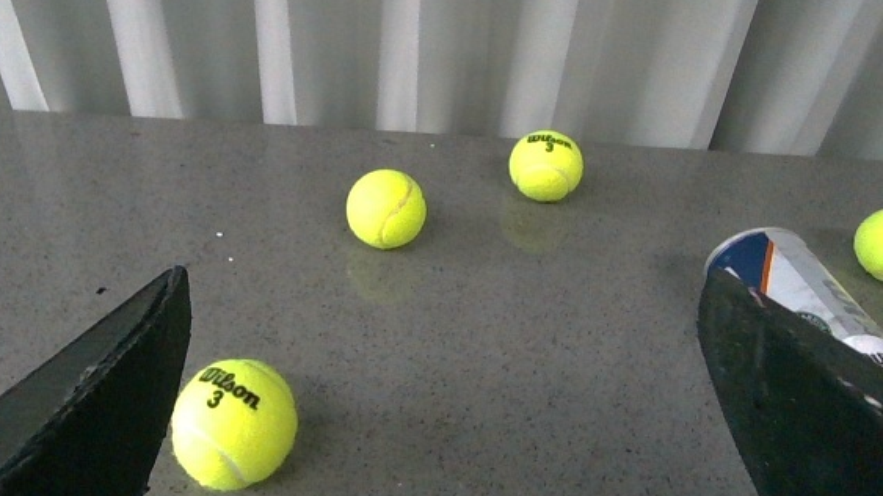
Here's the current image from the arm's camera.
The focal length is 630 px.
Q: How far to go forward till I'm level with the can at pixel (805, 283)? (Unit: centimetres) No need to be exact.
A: about 19 centimetres
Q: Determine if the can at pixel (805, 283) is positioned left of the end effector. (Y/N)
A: N
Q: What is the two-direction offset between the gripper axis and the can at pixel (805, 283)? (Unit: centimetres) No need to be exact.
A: right: 23 centimetres, down: 16 centimetres
